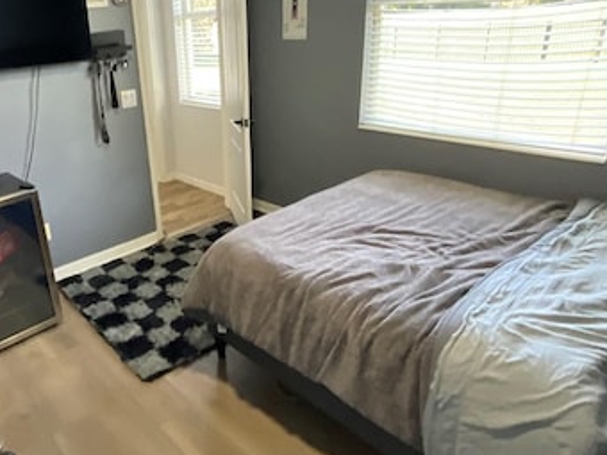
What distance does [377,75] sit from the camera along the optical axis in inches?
120

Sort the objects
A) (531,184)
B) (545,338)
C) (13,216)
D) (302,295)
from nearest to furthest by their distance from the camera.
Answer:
(545,338)
(302,295)
(13,216)
(531,184)

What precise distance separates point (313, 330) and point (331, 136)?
192 centimetres

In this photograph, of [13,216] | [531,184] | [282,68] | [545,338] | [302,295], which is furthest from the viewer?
[282,68]

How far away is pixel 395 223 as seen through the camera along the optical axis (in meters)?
2.29

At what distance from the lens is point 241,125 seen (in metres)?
3.29

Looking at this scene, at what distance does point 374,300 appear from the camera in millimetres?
1677

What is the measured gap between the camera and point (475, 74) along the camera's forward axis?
2.70m

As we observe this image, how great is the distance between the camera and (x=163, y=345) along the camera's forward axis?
2361mm

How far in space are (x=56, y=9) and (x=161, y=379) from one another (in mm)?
2026

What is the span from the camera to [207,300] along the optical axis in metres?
2.03

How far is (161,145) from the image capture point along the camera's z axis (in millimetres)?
4616

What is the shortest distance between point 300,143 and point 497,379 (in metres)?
2.44

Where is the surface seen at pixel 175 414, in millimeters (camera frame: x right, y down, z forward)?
(-565, 804, 2006)

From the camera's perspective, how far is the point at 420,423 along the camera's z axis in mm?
1533

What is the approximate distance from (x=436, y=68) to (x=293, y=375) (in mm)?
1897

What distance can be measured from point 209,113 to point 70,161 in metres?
1.71

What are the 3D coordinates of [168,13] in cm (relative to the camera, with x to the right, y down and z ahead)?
(-127, -200, 408)

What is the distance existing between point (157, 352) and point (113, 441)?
0.52 metres

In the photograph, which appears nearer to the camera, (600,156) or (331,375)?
(331,375)

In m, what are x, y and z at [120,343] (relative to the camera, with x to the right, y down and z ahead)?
(-0.96, 0.61, 2.34)

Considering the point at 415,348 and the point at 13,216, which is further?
the point at 13,216

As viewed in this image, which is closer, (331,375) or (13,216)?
(331,375)
